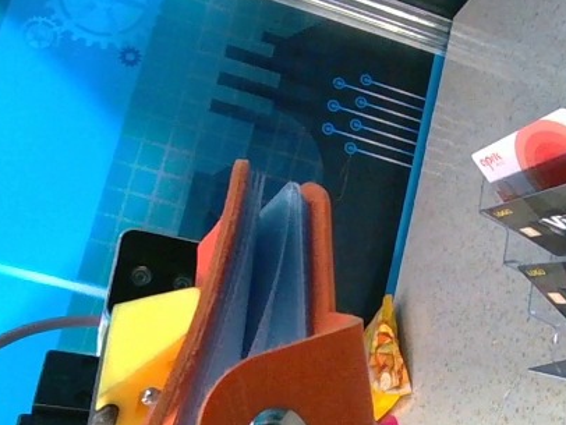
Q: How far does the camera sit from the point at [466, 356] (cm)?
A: around 47.2 cm
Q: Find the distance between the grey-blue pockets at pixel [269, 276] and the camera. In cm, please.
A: around 11.5 cm
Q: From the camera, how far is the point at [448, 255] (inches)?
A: around 22.8 in
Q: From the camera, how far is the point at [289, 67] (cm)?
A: around 82.9 cm
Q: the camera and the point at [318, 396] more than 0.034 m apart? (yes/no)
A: yes
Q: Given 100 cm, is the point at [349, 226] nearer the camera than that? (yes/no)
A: yes
